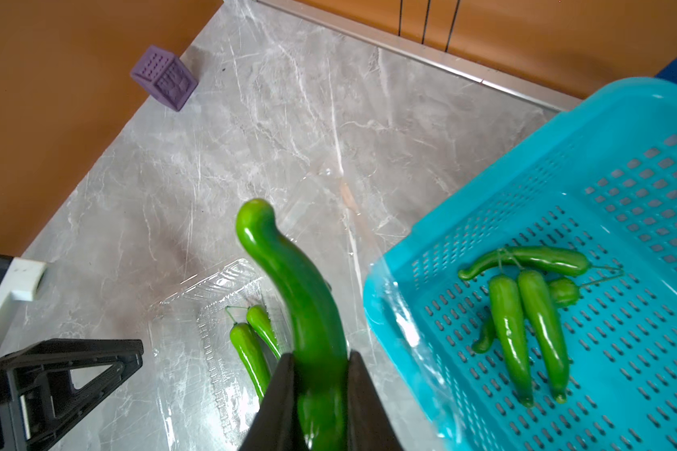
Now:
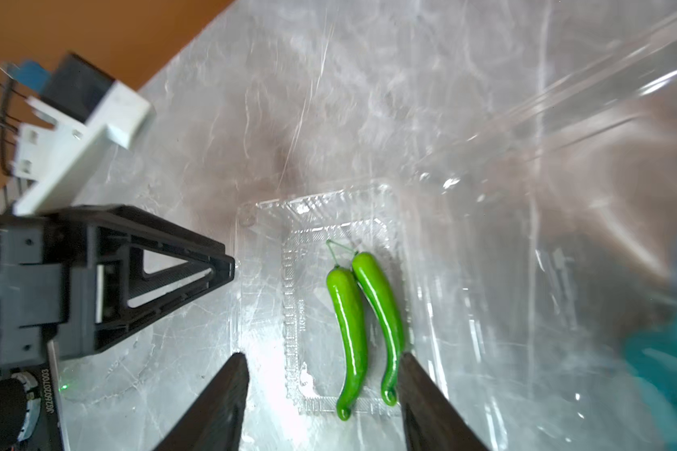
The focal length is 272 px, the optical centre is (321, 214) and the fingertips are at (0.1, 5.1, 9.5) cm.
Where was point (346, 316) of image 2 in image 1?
[248, 359]
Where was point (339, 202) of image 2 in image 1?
[230, 275]
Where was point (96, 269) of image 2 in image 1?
[19, 400]
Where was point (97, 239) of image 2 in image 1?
[16, 378]
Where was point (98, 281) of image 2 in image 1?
[22, 408]
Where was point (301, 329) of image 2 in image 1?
[225, 382]
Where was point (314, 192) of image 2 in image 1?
[211, 273]
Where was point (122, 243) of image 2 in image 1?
[38, 373]
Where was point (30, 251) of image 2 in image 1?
out of view
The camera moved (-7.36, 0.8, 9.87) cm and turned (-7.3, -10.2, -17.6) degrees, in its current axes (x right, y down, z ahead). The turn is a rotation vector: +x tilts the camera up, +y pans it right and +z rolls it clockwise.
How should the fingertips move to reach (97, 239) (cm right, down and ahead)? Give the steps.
In image 1: (16, 378)
Lens distortion: small
Corrected for the turn = (16, 378) rotated by (7.3, 10.2, 17.6) degrees = (95, 241)
Parallax in x = 95 − 97 = -2 px, too small to triangulate
Depth ≈ 13.8 cm
Right of the camera = (x − centre x) × depth ÷ focal length = (97 − 321) × 13.8 ÷ 272 = -11.4 cm
Down from the camera = (y − centre y) × depth ÷ focal length = (239 − 214) × 13.8 ÷ 272 = 1.3 cm
From the fingertips = (right, down, depth) − fingertips = (-11.4, 1.3, 13.8) − (0.1, 5.1, 9.5) = (-11.5, -3.8, 4.3) cm
If I closed now, would that point be between the fingertips? no
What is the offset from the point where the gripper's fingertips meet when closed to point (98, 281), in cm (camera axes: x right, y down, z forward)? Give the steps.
In image 1: (22, 408)
Lens distortion: small, but non-square pixels can throw off triangulation
Depth ≈ 13.6 cm
Right of the camera ≈ -11.2 cm
Down from the camera ≈ 3.1 cm
From the fingertips = (right, down, depth) − fingertips = (-11.2, 3.1, 13.6) − (0.1, 5.1, 9.5) = (-11.3, -2.0, 4.1) cm
If I closed now, would that point be between the fingertips? no
